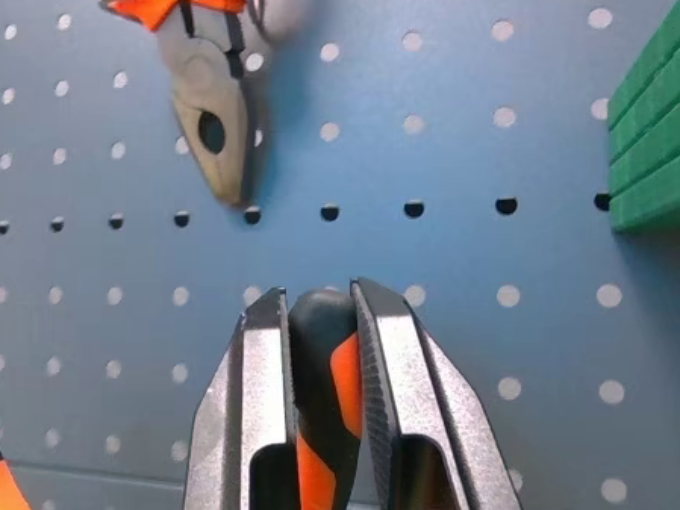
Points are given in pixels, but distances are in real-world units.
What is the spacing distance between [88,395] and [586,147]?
216 mm

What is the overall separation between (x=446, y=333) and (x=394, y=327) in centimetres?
11.4

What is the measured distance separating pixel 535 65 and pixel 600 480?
0.476 ft

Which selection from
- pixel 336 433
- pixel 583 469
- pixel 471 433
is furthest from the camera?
pixel 583 469

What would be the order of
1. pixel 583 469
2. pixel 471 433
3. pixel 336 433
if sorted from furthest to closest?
pixel 583 469
pixel 336 433
pixel 471 433

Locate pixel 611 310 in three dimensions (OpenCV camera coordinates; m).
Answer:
(0.090, 0.019, 0.206)

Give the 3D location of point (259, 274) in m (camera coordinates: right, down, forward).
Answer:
(-0.032, 0.008, 0.232)

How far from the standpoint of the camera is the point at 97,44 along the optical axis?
0.862 feet

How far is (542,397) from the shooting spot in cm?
20.6

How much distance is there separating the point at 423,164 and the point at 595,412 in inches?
4.11

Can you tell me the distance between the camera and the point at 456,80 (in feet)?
0.75

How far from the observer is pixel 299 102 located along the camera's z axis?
0.784 ft

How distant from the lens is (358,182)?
0.758ft

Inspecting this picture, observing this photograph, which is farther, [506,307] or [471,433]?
[506,307]

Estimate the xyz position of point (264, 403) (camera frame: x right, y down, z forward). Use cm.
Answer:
(-1.2, 2.3, 9.1)

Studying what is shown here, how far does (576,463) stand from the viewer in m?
0.20

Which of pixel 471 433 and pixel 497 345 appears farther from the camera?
pixel 497 345

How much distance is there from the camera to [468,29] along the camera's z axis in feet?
0.75

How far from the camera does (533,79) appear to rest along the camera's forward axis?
0.22m

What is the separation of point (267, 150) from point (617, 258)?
0.436 ft

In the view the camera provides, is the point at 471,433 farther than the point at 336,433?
No

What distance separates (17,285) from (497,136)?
0.700 feet

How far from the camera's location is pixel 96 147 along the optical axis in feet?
0.85
